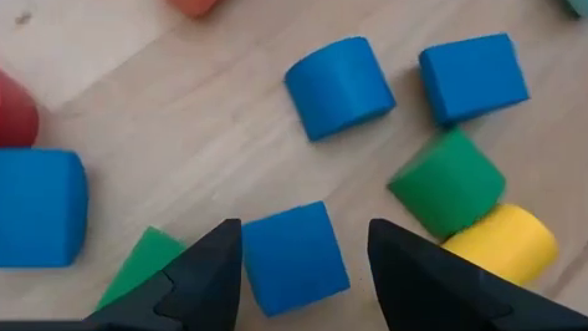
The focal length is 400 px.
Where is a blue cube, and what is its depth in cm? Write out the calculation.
Position in the image: (296, 258)
Edge pixels: (277, 213), (308, 304)
Size in the image = sqrt((308 - 277)^2 + (304 - 213)^2) = 96 px
Physical size: about 3.1 cm
Distance = focal length * physical size / size in the image = 400 * 3.1 / 96 = 12.9 cm
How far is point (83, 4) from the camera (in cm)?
16.1
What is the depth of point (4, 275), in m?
0.14
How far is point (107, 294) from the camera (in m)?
0.13
